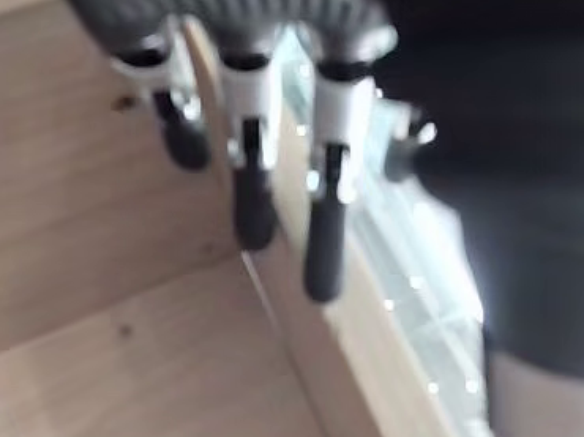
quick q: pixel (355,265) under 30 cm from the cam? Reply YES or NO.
YES

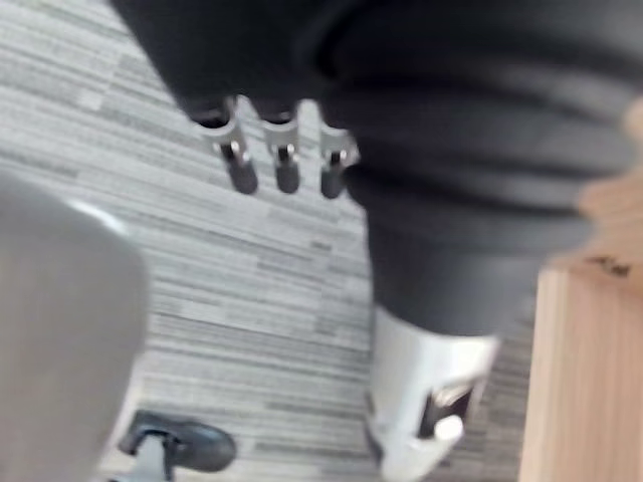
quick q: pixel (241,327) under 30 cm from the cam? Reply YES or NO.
NO

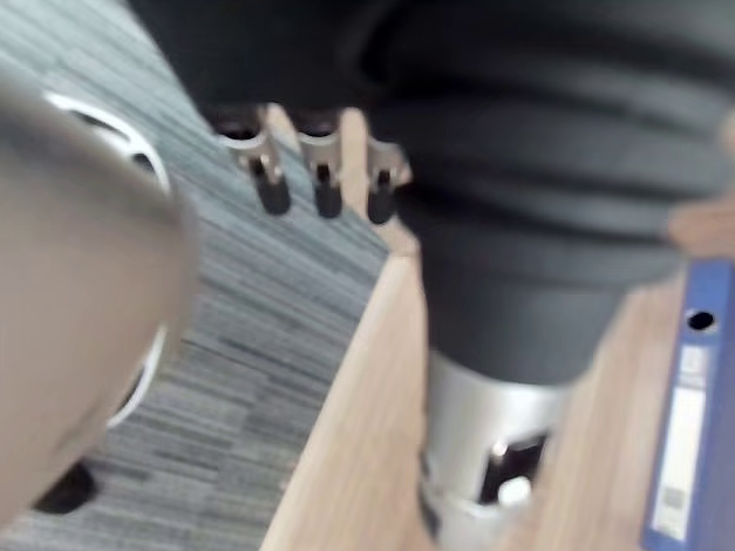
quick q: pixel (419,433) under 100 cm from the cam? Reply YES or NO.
YES

